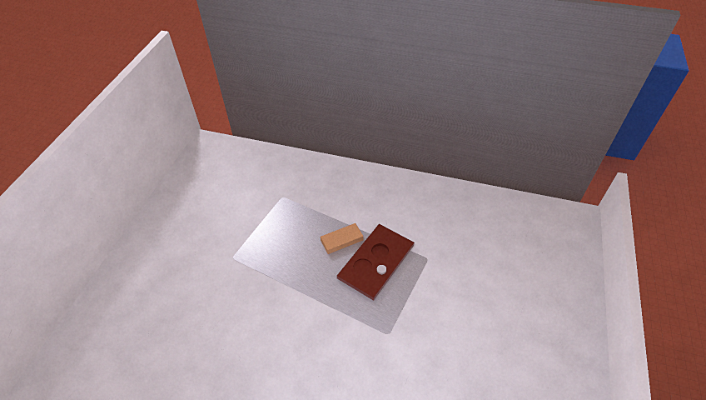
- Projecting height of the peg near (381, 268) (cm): 0.6
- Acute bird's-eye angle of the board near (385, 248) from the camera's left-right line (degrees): 55
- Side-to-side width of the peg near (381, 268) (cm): 2.2
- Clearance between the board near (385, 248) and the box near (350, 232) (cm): 0.9
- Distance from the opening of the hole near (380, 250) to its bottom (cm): 1.0
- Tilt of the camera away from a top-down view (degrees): 40
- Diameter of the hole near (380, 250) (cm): 4.2
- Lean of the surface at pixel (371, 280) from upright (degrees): 90
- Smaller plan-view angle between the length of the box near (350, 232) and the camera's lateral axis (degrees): 25
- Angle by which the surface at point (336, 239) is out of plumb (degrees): 90
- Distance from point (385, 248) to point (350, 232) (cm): 9.5
